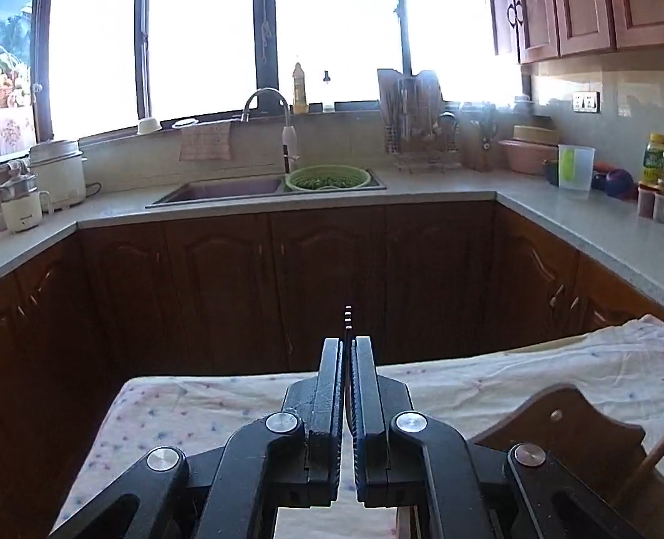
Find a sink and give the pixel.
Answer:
(230, 190)

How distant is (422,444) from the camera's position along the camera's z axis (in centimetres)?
7.4

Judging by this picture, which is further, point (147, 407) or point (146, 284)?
point (146, 284)

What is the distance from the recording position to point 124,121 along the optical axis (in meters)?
1.704

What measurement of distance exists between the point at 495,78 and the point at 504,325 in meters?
1.232

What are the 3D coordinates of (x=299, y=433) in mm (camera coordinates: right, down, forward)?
(-7, 36, 80)

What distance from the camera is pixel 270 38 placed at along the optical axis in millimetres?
1582

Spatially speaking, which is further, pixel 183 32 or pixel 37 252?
pixel 183 32

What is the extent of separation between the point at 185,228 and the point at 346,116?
0.840 metres

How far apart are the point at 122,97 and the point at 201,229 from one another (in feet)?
3.734

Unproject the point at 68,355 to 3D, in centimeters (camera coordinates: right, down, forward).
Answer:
(-88.0, 29.9, 105.0)

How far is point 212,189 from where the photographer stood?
4.960 feet

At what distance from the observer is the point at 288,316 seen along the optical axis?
129.5cm

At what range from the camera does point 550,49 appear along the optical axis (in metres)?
1.034

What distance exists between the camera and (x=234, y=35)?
1588 millimetres

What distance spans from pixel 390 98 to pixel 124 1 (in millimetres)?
1529

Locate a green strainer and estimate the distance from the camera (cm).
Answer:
[333,179], 134.8 cm

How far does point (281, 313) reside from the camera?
129.0cm

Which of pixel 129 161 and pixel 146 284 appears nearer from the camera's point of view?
pixel 146 284
